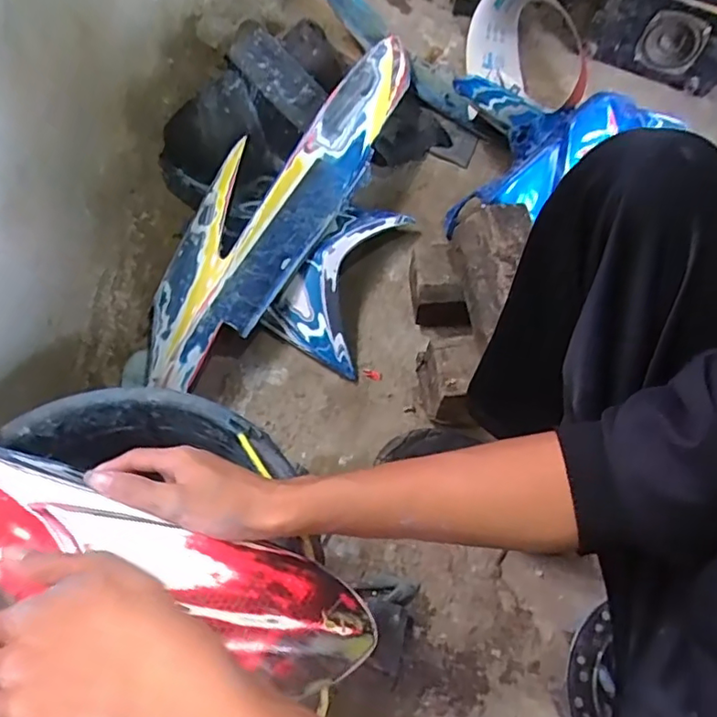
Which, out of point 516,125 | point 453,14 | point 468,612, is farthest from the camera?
point 453,14

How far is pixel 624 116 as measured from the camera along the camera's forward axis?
738 millimetres

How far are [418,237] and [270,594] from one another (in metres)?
0.627

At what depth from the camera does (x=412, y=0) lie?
109.1cm

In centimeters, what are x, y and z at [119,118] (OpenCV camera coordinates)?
(-35.9, -36.1, 84.8)

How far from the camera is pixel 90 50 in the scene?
0.751 meters

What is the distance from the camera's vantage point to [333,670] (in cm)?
39.1

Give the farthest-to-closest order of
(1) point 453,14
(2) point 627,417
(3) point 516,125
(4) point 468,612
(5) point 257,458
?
(1) point 453,14 > (3) point 516,125 > (4) point 468,612 > (5) point 257,458 > (2) point 627,417

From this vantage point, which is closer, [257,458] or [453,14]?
[257,458]

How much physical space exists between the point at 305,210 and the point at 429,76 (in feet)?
1.335

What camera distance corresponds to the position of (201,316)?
70.1cm

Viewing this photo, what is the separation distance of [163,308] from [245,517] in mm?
397

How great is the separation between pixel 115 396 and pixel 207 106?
510mm

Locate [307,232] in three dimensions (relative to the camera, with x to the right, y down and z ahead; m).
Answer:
(-0.069, -0.170, 0.765)

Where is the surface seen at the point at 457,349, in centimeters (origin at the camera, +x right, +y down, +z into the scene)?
(12.6, -1.1, 71.4)

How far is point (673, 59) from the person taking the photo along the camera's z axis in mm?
1001

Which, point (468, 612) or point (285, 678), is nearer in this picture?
point (285, 678)

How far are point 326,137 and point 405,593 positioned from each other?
0.604 metres

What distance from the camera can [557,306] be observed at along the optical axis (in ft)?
1.440

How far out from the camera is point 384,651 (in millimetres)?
630

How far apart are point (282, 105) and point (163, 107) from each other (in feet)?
0.802

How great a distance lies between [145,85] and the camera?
908mm

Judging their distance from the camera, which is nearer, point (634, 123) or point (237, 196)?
point (634, 123)
